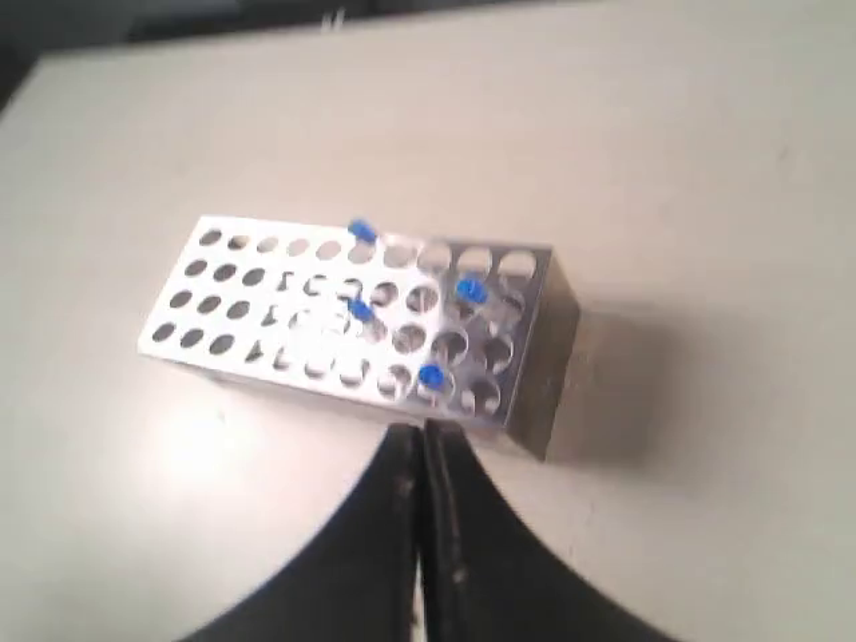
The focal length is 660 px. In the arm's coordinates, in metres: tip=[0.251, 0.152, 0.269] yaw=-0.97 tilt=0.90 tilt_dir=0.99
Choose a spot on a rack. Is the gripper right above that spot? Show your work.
Rack: at (226, 336)
Spot straight below the gripper: (645, 571)
Error right in the image ≈ -0.239 m
Error up in the image ≈ 0.145 m
Image right, in the arm's axes = (cos(yaw), sin(yaw)) = (cos(-0.97), sin(-0.97)) = (0.565, -0.825)
Image up, in the arm's axes = (-sin(yaw), cos(yaw)) = (0.825, 0.565)
Move = error right · image right + error up · image up = -0.239 · (0.565, -0.825) + 0.145 · (0.825, 0.565) = (-0.015, 0.279) m
Goal = tip + move = (0.251, 0.152) + (-0.015, 0.279) = (0.236, 0.431) m
Length of the move = √((-0.015)² + 0.279²) = 0.279 m
Lined up (within 0.02 m)? 0.279 ≥ 0.02, so no
